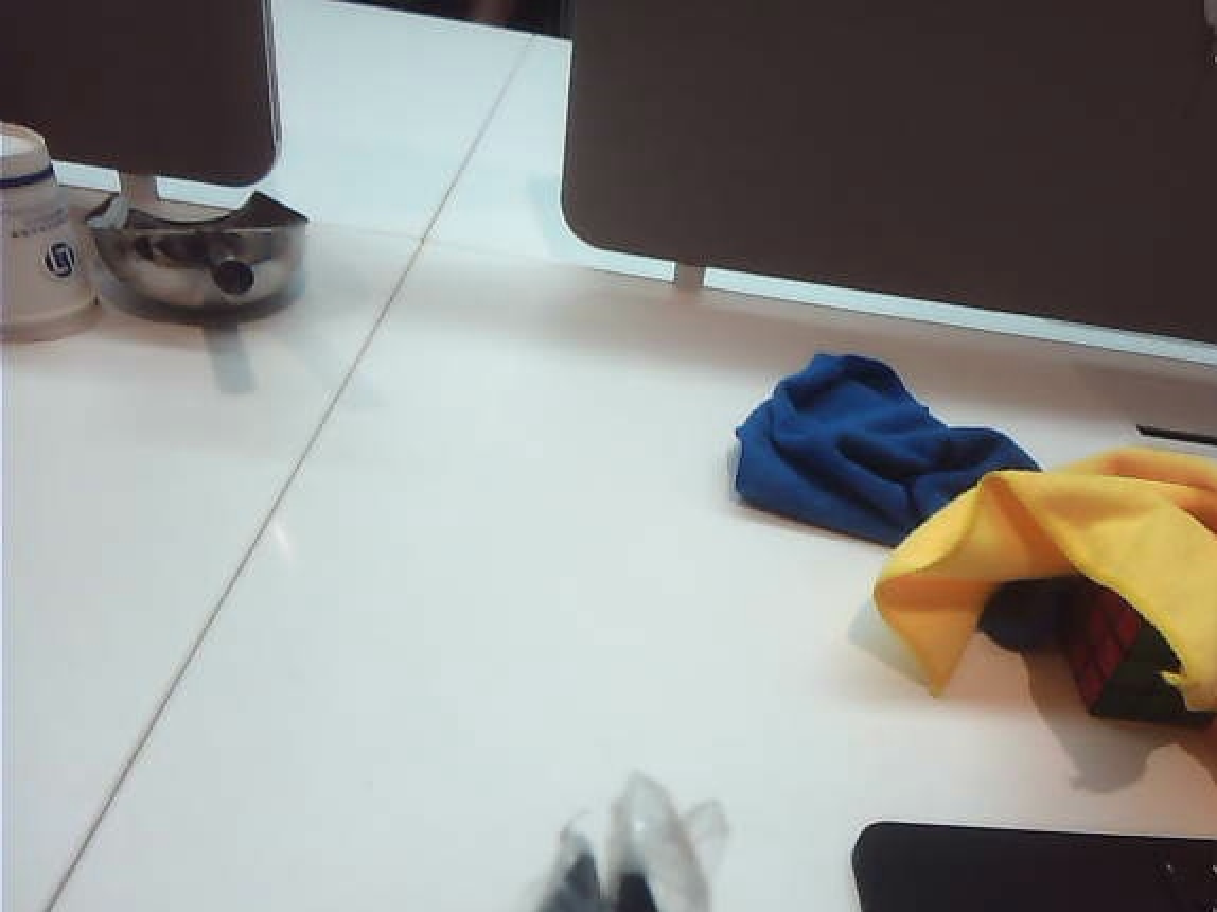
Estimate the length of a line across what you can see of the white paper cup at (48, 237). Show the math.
True span: about 9.0 cm
Opposite edges: (48, 155), (48, 325)
Span in the image = 325 - 155 = 170 px
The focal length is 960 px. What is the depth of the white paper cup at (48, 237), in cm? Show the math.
Depth = focal length * true span / span in the image = 960 * 9.0 / 170 = 50.8 cm
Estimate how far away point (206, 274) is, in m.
0.554
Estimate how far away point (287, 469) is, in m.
0.482
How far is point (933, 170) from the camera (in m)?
0.680
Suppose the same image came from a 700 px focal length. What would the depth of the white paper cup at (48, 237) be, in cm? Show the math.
Depth = focal length * true span / span in the image = 700 * 9.0 / 170 = 37.1 cm
